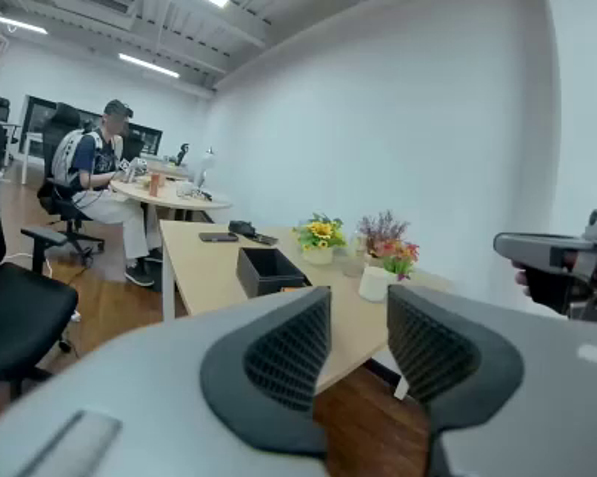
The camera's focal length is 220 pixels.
Operator: Where along the depth axis is the container at (270,268), counting from the camera? Tell me briefly.
Robot: Estimated at 0.791 m.
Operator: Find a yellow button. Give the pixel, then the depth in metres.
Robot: I can't spot any yellow button.
